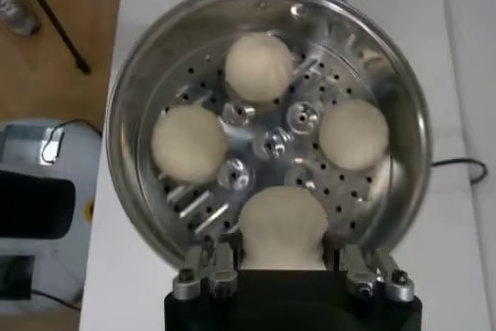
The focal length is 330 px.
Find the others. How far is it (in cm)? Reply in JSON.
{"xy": [190, 143], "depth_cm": 30.6}
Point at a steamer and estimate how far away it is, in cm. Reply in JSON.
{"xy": [132, 71], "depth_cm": 29.4}
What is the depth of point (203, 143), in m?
0.310
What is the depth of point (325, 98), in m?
0.379
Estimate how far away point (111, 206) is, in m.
0.474
